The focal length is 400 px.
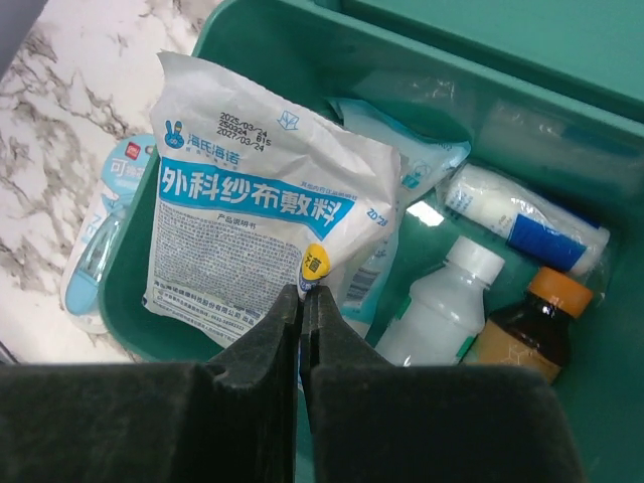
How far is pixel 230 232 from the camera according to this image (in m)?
0.144

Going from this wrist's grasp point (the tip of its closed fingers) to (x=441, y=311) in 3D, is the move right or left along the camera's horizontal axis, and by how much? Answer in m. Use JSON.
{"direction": "right", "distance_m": 0.069}

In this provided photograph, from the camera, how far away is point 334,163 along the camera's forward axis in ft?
0.387

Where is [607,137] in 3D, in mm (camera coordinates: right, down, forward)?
(95, -36, 131)

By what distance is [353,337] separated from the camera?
0.093 meters

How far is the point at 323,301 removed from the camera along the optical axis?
0.399ft

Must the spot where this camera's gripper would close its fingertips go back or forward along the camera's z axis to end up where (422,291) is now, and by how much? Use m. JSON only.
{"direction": "forward", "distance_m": 0.071}

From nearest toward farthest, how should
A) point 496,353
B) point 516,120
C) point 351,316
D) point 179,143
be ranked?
point 179,143 < point 516,120 < point 496,353 < point 351,316

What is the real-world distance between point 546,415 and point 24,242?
1.368ft

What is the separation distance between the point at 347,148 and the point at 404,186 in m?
0.118

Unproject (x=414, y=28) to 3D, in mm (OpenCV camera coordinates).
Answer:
(33, -78, 143)

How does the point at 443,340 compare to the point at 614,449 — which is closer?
the point at 614,449

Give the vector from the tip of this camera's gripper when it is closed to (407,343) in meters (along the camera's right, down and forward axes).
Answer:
(0.052, 0.037, 0.067)

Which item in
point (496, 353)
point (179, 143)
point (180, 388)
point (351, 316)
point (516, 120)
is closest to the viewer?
point (180, 388)

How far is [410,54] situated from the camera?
5.59 inches

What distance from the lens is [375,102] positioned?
213 mm

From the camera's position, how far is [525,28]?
0.142m

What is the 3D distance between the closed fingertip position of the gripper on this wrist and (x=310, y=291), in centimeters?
1.6

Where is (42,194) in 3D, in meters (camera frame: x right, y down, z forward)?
(-0.241, -0.042, 0.335)

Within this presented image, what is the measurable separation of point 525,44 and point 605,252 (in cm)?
12.5

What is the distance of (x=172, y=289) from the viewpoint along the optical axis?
162 millimetres

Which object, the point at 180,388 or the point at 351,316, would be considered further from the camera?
the point at 351,316

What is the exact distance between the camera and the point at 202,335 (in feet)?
0.660

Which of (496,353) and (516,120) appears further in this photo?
(496,353)

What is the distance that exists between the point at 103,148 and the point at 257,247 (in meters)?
0.245

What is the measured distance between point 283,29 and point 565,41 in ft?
0.362

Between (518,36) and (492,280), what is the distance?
0.401ft
